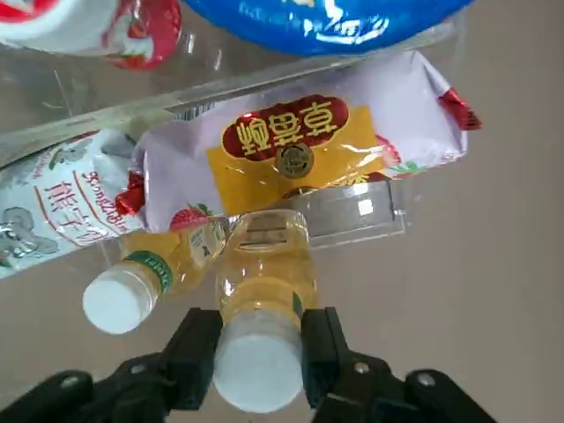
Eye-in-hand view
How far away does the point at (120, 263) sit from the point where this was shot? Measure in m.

0.231 meters

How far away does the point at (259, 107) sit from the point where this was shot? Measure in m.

0.169 meters

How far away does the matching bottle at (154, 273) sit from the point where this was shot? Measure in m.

0.236 meters

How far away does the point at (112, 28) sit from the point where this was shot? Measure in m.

0.123 meters

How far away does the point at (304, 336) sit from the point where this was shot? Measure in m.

0.121 meters

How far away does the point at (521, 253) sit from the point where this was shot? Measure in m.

0.351 meters

